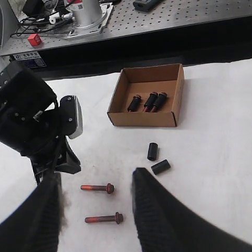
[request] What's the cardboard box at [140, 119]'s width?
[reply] Around 15.6cm.
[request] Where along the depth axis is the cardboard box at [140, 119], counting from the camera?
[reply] Around 56.2cm.
